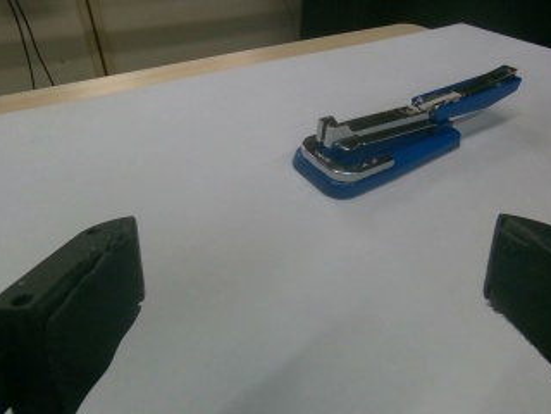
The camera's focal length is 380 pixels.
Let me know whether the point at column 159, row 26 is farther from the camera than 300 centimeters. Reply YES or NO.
NO.
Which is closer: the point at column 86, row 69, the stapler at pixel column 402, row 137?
The stapler at pixel column 402, row 137.
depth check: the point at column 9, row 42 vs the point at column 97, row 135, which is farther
The point at column 9, row 42.
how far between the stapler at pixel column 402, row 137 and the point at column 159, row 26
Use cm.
~137.8 centimeters.
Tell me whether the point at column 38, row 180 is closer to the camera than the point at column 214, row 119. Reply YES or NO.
YES.
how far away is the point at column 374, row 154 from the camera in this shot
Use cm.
~25.2 centimeters.
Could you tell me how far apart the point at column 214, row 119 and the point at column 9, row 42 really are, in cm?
~117.1 centimeters.
